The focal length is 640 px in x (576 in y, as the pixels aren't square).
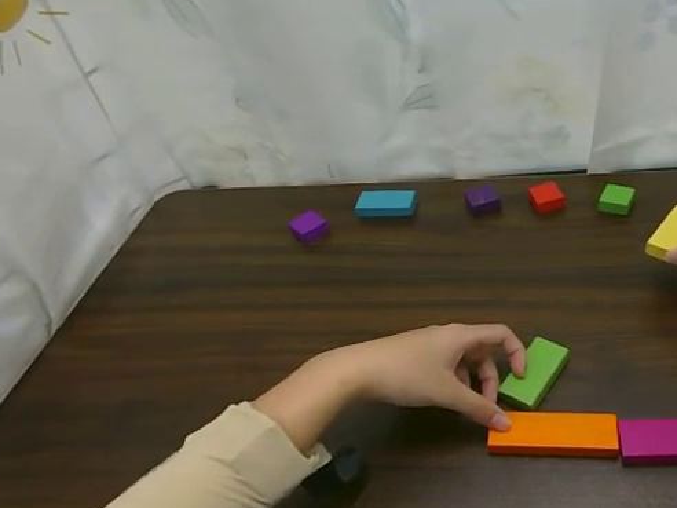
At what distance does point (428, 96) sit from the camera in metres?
0.637

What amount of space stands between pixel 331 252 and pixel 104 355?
216 mm

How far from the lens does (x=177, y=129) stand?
742 mm

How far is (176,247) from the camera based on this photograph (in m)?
0.727

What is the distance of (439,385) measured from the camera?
1.395ft

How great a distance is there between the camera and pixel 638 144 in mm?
629

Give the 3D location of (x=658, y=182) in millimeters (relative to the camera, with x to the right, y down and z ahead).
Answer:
(339, -83, 627)

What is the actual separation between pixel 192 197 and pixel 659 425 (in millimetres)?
579

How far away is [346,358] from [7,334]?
12.67 inches

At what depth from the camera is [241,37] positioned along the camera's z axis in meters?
0.622

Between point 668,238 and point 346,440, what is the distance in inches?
11.81

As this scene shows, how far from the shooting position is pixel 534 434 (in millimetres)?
439

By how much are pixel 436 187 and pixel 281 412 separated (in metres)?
0.381

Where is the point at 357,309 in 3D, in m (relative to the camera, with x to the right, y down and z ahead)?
(0.018, 0.055, 0.599)

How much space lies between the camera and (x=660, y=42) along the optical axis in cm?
54.2

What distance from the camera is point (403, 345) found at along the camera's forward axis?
1.407 ft

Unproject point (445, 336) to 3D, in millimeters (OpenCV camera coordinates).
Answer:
(73, 63, 440)
